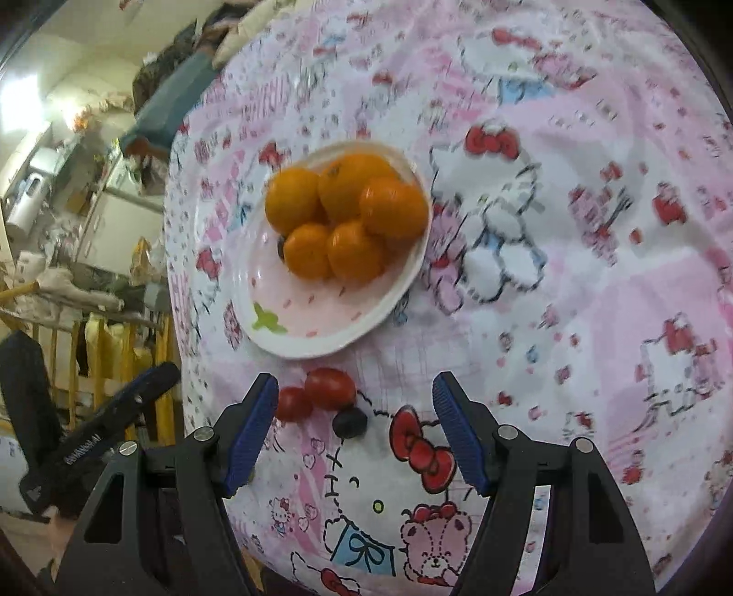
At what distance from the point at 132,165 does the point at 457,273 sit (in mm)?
2989

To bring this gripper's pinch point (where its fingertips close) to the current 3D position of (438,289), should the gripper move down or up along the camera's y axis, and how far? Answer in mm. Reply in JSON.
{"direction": "up", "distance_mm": 47}

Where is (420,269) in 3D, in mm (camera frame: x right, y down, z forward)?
(42, -23, 180)

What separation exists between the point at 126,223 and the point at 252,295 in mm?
2552

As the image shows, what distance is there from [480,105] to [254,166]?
0.931 feet

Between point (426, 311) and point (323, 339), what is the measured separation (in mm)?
75

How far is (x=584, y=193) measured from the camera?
12.2 cm

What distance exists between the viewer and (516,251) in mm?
144

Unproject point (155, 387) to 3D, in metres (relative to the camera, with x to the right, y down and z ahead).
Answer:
(-0.130, 0.053, 0.145)

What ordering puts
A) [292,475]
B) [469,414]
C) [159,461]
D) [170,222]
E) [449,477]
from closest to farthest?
[159,461] < [469,414] < [449,477] < [292,475] < [170,222]

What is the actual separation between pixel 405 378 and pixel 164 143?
0.575m

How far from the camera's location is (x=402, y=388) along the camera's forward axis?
0.172 m

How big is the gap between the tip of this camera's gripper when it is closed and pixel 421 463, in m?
0.075

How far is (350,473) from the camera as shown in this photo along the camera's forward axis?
6.84 inches

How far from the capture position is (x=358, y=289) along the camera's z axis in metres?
0.214

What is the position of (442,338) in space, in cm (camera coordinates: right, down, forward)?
(5.1, 1.9, 16.1)

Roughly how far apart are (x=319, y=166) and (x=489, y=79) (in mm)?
184

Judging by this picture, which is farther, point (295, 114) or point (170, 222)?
point (170, 222)

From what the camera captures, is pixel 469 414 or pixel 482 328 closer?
pixel 469 414

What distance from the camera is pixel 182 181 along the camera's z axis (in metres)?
0.403

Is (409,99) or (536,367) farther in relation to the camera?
(409,99)

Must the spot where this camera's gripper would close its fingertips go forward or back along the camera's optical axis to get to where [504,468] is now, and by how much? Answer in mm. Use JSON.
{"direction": "back", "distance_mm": 71}

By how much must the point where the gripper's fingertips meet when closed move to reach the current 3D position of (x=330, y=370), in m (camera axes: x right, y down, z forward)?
(-0.018, 0.008, 0.061)

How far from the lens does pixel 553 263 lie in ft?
0.435

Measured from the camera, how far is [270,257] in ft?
0.889

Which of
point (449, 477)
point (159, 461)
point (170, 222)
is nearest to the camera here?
point (159, 461)

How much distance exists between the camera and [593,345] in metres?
0.109
